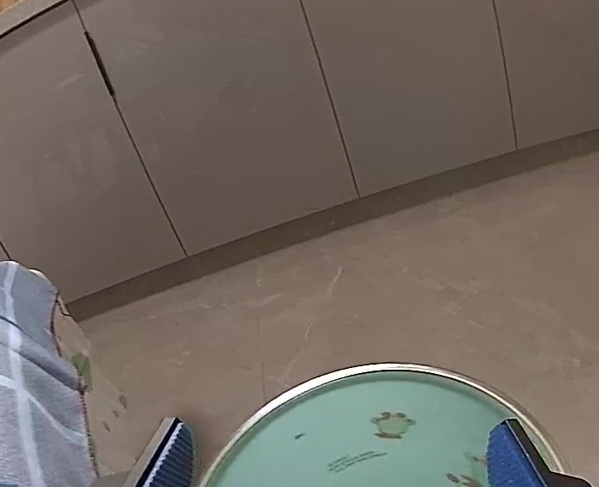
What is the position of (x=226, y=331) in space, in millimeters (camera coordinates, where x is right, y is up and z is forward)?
(-153, -181, 1081)

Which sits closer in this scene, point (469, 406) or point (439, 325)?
point (469, 406)

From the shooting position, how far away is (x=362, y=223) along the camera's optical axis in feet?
4.120

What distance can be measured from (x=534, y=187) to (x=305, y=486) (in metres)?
1.041

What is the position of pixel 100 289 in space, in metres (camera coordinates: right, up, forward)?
(-0.500, -0.106, 1.245)

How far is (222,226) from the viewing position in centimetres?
120.2

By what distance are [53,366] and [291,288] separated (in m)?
0.782

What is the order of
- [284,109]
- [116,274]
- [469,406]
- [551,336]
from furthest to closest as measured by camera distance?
[116,274]
[284,109]
[551,336]
[469,406]

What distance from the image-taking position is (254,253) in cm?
126.2

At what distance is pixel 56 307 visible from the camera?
1.837ft

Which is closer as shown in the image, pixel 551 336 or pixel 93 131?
pixel 551 336

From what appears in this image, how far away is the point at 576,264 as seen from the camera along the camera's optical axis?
910 mm

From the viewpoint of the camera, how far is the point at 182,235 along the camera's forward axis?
1.201 m

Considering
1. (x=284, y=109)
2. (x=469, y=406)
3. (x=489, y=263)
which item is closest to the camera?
(x=469, y=406)

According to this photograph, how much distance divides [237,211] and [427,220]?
1.419 ft

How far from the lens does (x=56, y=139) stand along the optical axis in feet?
3.425

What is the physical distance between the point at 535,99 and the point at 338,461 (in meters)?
1.060

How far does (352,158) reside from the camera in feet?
3.795

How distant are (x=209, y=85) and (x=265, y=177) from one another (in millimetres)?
242

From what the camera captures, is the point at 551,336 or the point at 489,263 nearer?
the point at 551,336

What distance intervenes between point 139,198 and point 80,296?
319 millimetres

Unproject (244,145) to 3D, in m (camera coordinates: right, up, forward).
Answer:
(-0.118, 0.210, 1.113)

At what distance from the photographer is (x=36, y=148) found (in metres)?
1.047
